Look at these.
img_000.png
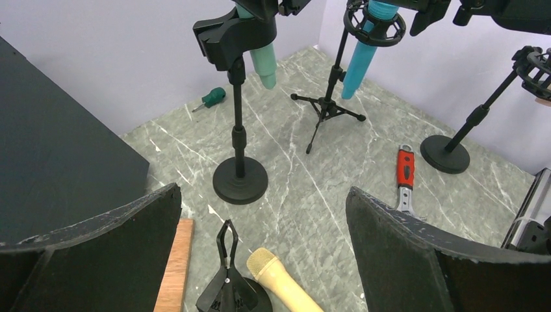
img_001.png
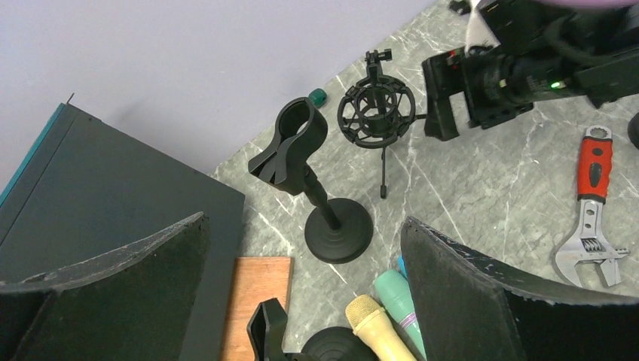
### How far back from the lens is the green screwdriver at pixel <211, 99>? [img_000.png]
26.9 in

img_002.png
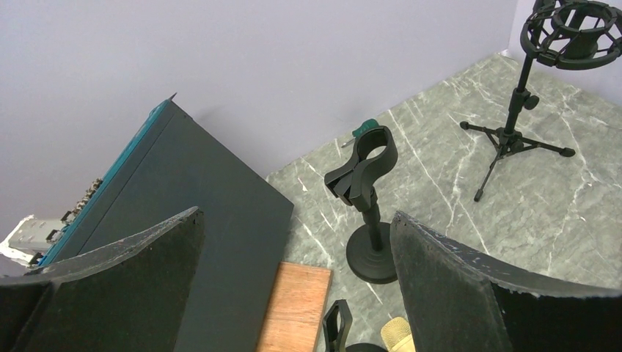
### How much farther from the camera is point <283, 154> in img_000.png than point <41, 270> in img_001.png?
11.6 in

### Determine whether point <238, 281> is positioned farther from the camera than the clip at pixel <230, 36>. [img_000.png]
No

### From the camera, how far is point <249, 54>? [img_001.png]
23.1 in

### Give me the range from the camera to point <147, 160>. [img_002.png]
15.9 in

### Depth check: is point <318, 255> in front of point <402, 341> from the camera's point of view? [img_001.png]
No

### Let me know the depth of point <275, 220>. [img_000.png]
20.5 in

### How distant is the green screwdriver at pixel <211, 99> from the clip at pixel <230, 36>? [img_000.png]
15.5 in

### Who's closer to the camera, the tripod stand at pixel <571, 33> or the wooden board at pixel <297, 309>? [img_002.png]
The tripod stand

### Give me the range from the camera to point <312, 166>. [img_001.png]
23.9 in

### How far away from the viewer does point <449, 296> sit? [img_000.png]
2.6 in

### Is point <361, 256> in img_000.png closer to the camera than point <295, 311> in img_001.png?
Yes

